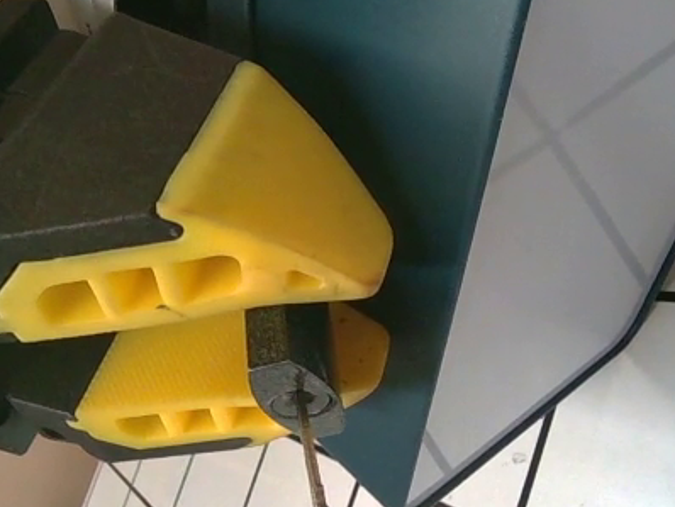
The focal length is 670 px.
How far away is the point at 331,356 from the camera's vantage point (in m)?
0.118

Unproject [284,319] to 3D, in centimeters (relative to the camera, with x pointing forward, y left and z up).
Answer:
(11.2, 0.9, -1.1)

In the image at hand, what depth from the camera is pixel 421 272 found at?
0.124 m

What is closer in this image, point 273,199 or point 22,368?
point 273,199

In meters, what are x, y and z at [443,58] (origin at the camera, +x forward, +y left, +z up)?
(0.102, -0.016, 0.028)

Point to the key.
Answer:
(319, 487)

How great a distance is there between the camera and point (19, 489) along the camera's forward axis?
0.677 metres

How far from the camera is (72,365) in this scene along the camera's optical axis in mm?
137

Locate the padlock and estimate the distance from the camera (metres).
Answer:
[292, 382], 0.114 metres

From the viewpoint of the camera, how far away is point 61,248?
0.093m

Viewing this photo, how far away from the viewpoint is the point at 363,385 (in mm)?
130

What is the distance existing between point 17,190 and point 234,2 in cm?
5.3

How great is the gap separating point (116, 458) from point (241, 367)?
0.042m

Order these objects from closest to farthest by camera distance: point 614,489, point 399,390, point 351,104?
point 351,104 → point 399,390 → point 614,489

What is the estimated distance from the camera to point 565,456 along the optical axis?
242 millimetres

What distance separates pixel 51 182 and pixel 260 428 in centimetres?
6.7

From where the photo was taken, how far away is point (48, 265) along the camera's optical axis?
0.313 feet

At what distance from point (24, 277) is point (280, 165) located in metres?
0.042

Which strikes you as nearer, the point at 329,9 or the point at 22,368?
the point at 329,9
